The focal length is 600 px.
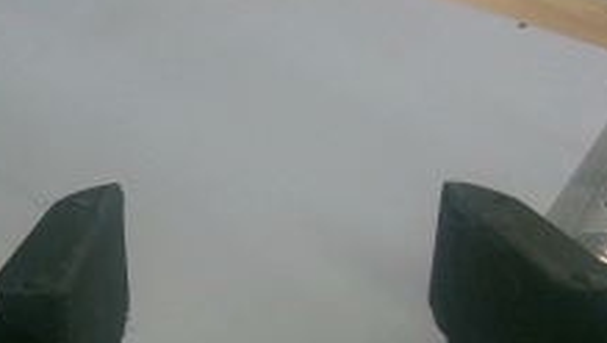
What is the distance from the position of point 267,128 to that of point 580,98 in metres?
0.160

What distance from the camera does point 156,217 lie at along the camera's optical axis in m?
0.255

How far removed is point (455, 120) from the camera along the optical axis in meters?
0.309

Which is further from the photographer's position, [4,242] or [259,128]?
[259,128]

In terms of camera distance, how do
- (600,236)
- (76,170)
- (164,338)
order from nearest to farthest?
(600,236)
(164,338)
(76,170)

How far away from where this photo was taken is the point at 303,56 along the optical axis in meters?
0.346

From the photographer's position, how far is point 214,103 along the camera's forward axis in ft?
1.030

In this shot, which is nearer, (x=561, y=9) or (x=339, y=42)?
(x=339, y=42)

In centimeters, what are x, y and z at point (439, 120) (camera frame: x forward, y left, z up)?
(30.9, -6.5, 2.4)

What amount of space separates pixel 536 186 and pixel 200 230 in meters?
0.148

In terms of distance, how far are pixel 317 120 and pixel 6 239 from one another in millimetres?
156

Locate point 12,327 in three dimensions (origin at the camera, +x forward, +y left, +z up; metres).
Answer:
(0.061, 0.031, -0.017)

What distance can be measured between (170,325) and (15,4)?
0.272m

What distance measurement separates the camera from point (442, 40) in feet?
1.186

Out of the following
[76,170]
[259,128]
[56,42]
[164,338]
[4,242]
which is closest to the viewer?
[164,338]

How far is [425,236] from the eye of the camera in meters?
0.253

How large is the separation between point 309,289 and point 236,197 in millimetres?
57

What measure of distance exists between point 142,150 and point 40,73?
0.094 meters

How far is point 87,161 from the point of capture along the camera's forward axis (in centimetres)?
27.8

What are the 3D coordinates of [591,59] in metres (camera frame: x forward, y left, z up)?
(0.352, -0.154, 0.059)

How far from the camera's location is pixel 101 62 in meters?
0.339

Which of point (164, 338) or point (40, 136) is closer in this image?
point (164, 338)

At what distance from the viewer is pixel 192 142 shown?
0.954 ft
